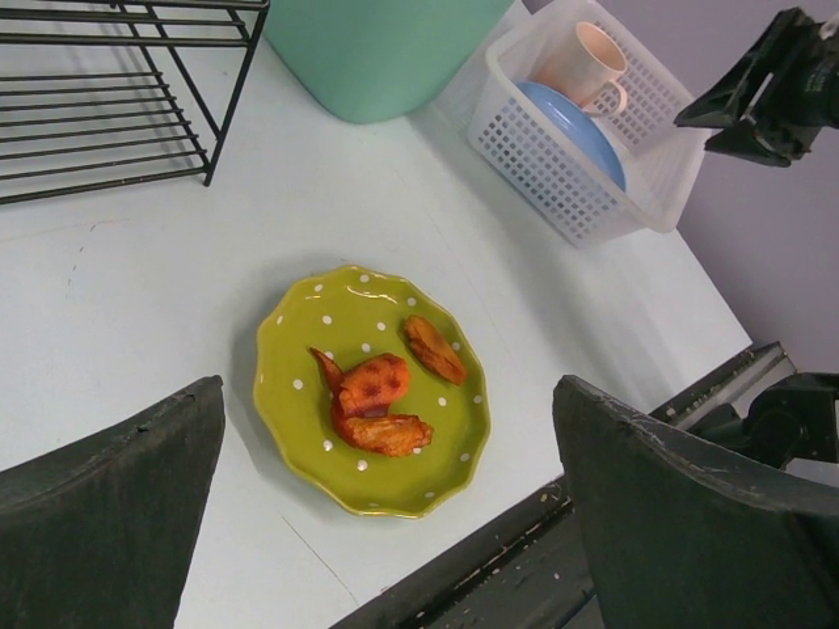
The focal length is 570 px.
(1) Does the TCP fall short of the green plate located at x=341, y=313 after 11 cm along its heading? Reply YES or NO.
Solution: YES
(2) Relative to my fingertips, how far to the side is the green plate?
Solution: 3.9 cm left
